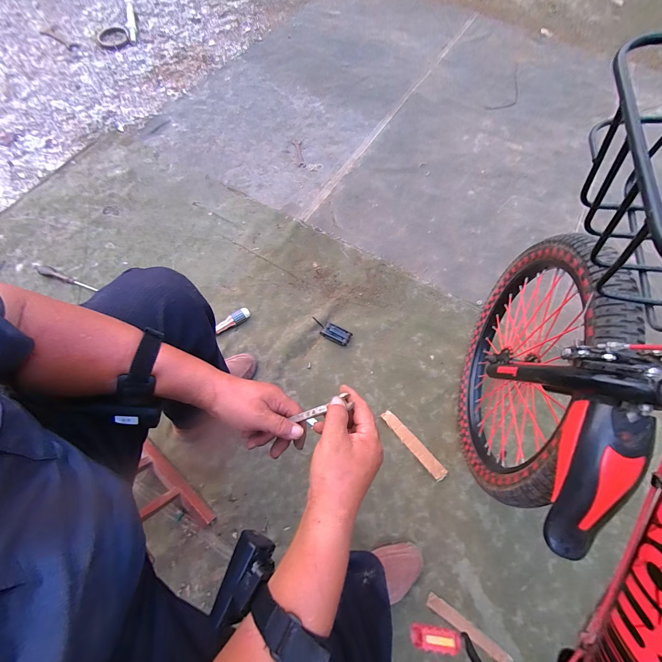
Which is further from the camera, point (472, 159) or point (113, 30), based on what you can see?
point (113, 30)

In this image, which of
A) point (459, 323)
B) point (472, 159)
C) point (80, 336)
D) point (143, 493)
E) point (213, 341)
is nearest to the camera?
point (80, 336)

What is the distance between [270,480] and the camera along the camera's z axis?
72.8cm

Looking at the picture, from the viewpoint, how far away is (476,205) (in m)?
1.090

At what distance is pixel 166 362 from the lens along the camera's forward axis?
1.145ft

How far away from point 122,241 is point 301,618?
114.2 centimetres

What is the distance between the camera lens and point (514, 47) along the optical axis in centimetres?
141.4

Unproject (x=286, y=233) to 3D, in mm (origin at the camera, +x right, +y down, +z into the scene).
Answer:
(-154, -336, 1023)

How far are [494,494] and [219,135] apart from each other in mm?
1461

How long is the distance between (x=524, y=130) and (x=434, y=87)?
1.392 feet

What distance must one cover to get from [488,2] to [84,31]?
6.778ft

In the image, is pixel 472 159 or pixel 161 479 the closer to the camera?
pixel 161 479

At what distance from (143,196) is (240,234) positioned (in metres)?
0.406

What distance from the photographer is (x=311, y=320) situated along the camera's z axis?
0.884m

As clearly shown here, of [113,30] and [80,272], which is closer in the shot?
[80,272]

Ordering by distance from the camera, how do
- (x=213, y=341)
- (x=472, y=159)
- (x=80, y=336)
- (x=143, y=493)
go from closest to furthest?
(x=80, y=336) → (x=213, y=341) → (x=143, y=493) → (x=472, y=159)

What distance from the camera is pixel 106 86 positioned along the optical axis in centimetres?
135.1

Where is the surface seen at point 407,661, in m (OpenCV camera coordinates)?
(0.156, 0.668, 0.603)

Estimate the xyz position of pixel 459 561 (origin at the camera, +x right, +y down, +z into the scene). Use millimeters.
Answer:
(287, 515, 667)

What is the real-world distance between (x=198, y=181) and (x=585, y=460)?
1.313 m

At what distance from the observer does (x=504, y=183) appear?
112.6 centimetres

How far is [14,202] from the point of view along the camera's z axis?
105.9 centimetres

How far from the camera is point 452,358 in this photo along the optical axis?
87.0 centimetres
